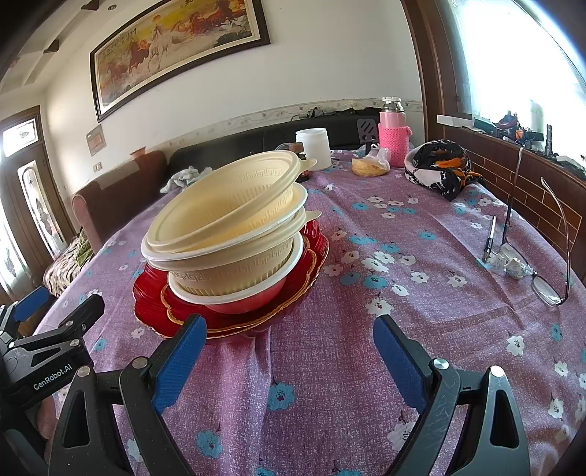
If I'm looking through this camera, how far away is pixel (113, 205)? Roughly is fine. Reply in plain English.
About 45 inches from the camera.

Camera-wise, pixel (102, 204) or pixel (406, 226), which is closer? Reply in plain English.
Pixel (406, 226), I think.

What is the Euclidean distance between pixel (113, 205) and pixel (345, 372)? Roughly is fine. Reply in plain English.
approx 65 inches

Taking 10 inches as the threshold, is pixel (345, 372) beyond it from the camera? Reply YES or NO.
NO.

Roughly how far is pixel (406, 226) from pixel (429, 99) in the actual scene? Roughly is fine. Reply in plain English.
Roughly 64 inches.

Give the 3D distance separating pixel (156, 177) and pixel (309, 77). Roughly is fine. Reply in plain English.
I get 59 inches.

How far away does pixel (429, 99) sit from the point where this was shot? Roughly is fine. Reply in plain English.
Depth: 44 inches.

